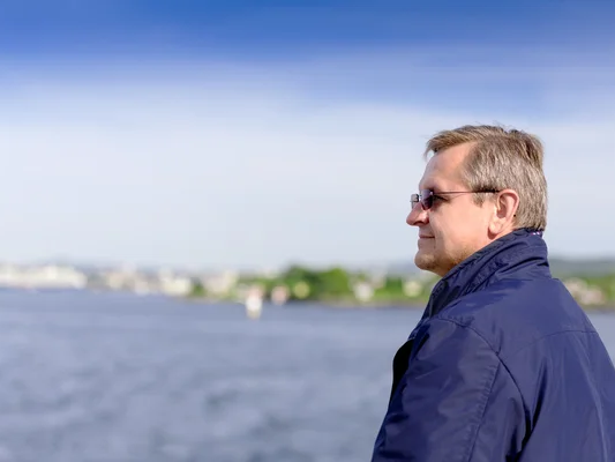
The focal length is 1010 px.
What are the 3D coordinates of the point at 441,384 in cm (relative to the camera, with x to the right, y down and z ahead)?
(23, 26, 172)

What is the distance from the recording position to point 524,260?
2.00 meters

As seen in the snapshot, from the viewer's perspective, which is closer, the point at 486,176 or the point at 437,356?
the point at 437,356

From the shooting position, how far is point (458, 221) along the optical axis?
2131 mm

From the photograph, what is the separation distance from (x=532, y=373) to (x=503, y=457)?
0.51 feet

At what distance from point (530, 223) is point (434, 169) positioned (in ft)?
0.77

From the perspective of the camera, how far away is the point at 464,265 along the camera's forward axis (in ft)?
6.59

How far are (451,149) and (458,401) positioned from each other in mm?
648

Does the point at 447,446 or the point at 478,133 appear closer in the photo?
the point at 447,446

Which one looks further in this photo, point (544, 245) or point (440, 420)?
point (544, 245)

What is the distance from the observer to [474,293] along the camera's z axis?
187 cm

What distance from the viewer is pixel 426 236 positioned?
7.28ft

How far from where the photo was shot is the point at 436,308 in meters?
2.03

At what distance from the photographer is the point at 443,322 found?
69.5 inches

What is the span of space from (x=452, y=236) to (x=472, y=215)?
0.06 metres

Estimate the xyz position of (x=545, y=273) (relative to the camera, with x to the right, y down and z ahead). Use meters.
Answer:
(0.47, 0.08, 2.02)

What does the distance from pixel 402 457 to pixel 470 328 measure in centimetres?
25

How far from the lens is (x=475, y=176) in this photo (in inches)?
82.8

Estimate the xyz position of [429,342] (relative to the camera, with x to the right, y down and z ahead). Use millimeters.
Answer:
(211, 192, 1752)

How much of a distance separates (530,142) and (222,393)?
3285 cm

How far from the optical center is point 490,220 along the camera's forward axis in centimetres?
212
